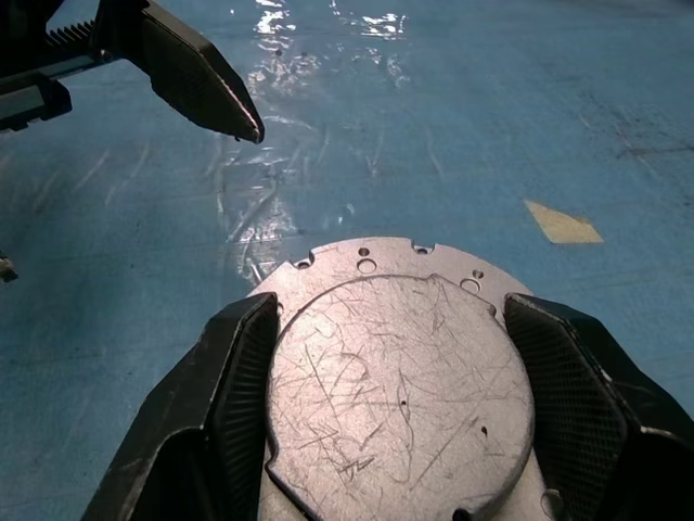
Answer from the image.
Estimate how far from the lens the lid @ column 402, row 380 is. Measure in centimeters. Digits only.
8.4
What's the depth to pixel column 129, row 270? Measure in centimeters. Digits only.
16.5
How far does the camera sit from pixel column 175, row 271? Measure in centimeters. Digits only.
16.6
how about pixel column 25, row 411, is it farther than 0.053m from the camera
Yes.
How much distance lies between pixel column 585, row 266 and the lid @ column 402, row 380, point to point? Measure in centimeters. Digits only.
13.5
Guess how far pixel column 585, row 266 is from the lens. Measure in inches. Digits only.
7.1
